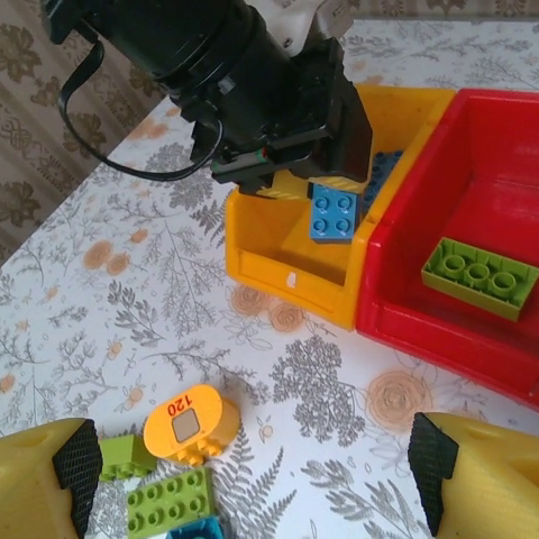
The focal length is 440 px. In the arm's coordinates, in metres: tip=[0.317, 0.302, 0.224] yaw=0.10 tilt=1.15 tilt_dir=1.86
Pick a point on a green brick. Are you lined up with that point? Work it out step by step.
Green brick: at (496, 283)
Where the gripper would land if lowered straight down: below the image
Error right in the image ≈ 0.096 m
Error up in the image ≈ 0.135 m
Image right, in the arm's axes = (cos(yaw), sin(yaw)) = (cos(0.10), sin(0.10)) = (0.995, 0.100)
Image up, in the arm's axes = (-sin(yaw), cos(yaw)) = (-0.100, 0.995)
Move = error right × image right + error up × image up = 0.096 × (0.995, 0.100) + 0.135 × (-0.100, 0.995) = (0.082, 0.144) m
Target = tip + move = (0.317, 0.302) + (0.082, 0.144) = (0.399, 0.446) m
Distance to move = √(0.082² + 0.144²) = 0.166 m
Lined up (within 0.02 m)? 0.166 ≥ 0.02, so no
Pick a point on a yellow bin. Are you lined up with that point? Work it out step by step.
Yellow bin: at (276, 236)
Where the gripper would land if lowered straight down: below the image
Error right in the image ≈ -0.048 m
Error up in the image ≈ 0.229 m
Image right, in the arm's axes = (cos(yaw), sin(yaw)) = (cos(0.10), sin(0.10)) = (0.995, 0.100)
Image up, in the arm's axes = (-sin(yaw), cos(yaw)) = (-0.100, 0.995)
Move = error right × image right + error up × image up = -0.048 × (0.995, 0.100) + 0.229 × (-0.100, 0.995) = (-0.071, 0.223) m
Target = tip + move = (0.317, 0.302) + (-0.071, 0.223) = (0.246, 0.525) m
Distance to move = √((-0.071)² + 0.223²) = 0.234 m
Lined up (within 0.02 m)? 0.234 ≥ 0.02, so no
